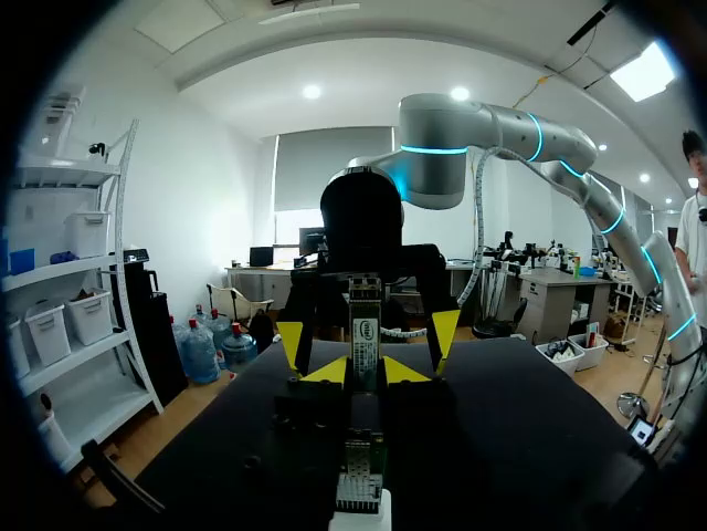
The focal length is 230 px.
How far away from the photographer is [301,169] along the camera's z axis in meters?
2.883

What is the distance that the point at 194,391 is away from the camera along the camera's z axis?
117.8 cm

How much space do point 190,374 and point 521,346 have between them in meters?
1.980

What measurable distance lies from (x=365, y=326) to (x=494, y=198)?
320.8 centimetres

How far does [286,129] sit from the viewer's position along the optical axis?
2658 millimetres

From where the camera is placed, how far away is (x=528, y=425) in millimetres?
226

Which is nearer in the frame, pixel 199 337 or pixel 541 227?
pixel 199 337

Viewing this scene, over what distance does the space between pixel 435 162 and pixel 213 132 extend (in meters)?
2.827

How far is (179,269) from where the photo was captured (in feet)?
5.507

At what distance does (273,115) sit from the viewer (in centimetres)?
221.0

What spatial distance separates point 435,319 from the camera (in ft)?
0.473

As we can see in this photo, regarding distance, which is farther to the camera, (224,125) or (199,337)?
(224,125)

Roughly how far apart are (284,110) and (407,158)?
2685mm

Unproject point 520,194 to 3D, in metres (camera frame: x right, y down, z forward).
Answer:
(2.061, -1.005, 2.442)

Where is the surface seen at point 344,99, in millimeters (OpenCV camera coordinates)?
(-218, -1836, 1994)

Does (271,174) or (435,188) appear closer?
(435,188)

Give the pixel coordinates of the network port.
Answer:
(359, 487)

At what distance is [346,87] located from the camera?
178.0cm
